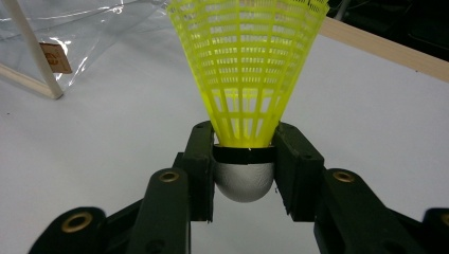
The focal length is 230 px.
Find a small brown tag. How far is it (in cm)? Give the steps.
Position in the image: (56, 58)
Endpoints: (49, 44), (63, 73)
Size in the image = sqrt((63 - 49)^2 + (73 - 44)^2) = 32 px
Actual size ≈ 3.0 cm
Depth = focal length * actual size / size in the image = 230 * 3.0 / 32 = 21.6 cm
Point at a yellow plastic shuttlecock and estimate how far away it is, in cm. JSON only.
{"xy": [246, 69], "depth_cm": 7.9}
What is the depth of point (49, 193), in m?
0.19
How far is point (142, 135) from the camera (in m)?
0.22
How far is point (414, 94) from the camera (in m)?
0.27
